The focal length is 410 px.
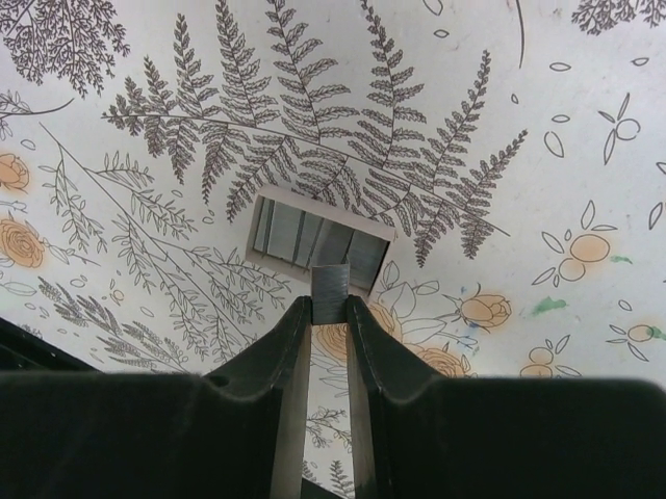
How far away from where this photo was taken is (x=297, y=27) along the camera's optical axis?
0.440ft

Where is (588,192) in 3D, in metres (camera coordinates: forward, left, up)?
(0.138, -0.087, 0.021)

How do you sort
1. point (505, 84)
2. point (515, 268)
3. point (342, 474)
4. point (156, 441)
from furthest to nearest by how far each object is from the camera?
1. point (342, 474)
2. point (515, 268)
3. point (505, 84)
4. point (156, 441)

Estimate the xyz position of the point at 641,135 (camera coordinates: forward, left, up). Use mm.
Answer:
(127, -97, 37)

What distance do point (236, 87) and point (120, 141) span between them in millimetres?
58

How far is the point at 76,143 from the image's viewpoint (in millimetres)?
172

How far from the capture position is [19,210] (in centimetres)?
19.6

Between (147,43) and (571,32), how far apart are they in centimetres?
14.1

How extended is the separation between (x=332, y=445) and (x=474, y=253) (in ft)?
0.445

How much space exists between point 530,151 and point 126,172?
0.158 metres

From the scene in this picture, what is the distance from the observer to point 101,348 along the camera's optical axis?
22.9 cm

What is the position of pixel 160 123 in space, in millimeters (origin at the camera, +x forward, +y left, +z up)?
(160, 68, 51)

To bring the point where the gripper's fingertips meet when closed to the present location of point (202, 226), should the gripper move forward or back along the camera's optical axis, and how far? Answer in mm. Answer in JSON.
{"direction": "forward", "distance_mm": 28}

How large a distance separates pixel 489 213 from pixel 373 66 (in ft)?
0.216

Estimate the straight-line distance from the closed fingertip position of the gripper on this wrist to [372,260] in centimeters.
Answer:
2.5

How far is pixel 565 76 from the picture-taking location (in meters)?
0.124

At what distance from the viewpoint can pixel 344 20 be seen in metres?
0.130

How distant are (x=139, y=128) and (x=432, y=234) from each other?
12.3 centimetres

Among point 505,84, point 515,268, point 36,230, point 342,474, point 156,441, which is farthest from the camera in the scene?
point 342,474

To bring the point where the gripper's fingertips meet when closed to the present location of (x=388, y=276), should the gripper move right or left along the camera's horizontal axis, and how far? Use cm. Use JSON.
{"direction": "right", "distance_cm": 2.4}

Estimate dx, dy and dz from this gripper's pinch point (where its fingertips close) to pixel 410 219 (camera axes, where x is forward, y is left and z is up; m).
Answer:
(0.006, -0.031, 0.032)

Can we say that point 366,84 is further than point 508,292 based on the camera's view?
No

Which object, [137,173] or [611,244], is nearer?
[611,244]

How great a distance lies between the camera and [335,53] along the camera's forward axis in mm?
135

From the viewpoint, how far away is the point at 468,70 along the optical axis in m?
0.129

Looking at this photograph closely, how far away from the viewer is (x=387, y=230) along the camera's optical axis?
153mm

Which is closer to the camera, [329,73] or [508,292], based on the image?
[329,73]
